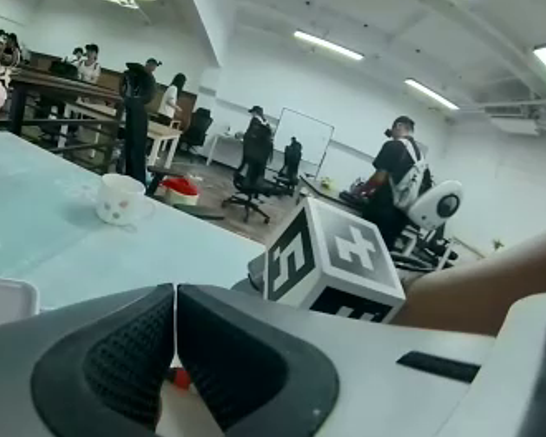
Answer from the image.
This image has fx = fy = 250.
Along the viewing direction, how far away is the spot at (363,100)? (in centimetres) 560.9 cm.
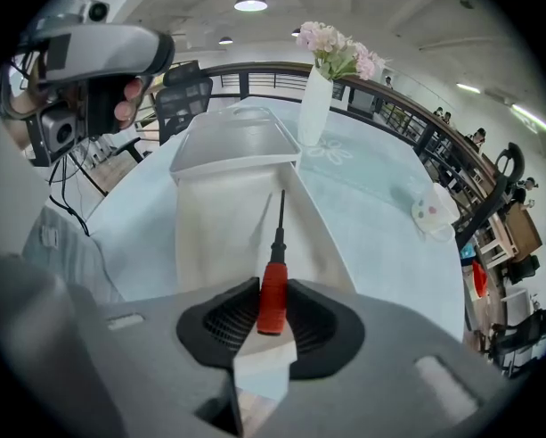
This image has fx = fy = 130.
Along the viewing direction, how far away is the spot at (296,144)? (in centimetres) 20.5 cm.
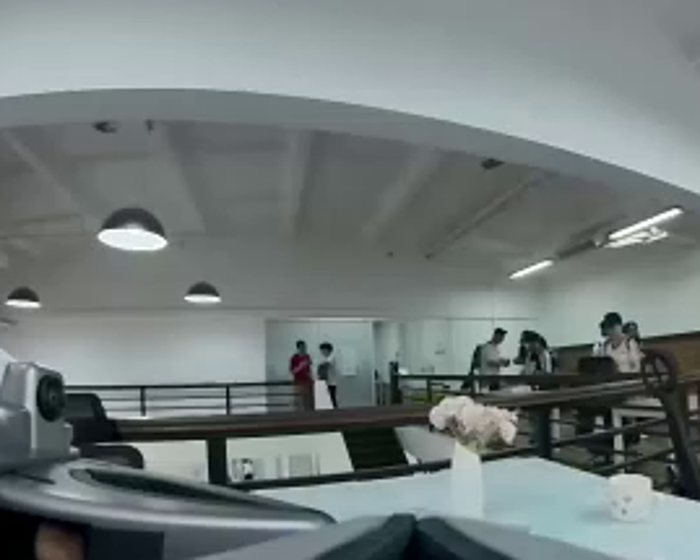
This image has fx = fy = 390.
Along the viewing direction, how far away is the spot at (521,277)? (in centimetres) 585.4 cm.
